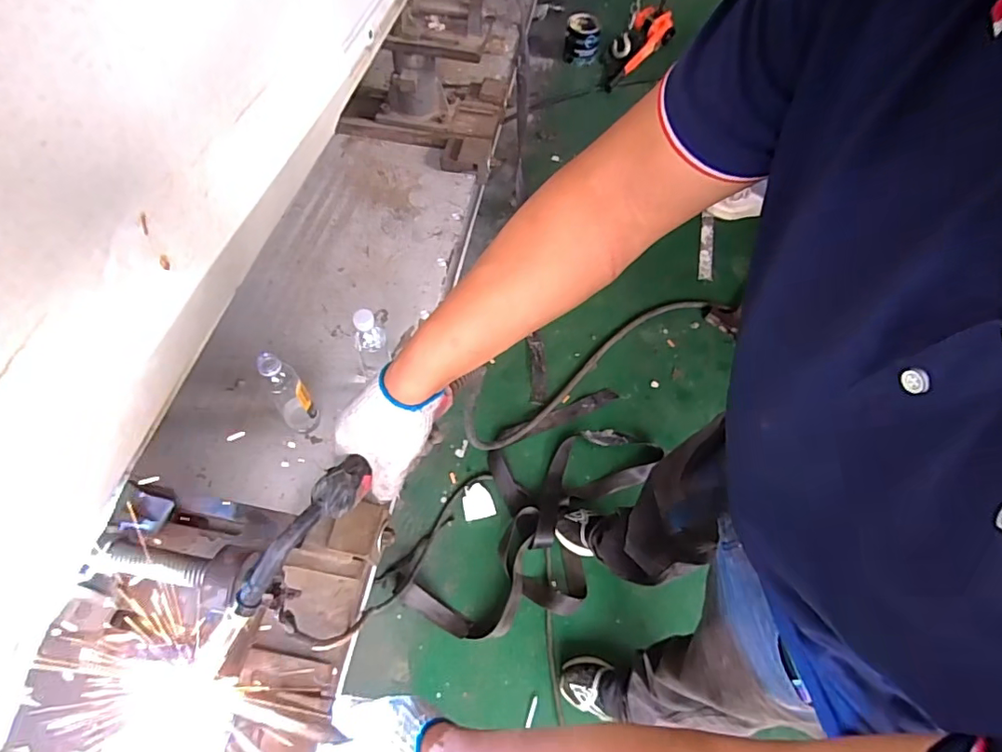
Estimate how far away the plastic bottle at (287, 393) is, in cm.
84.6
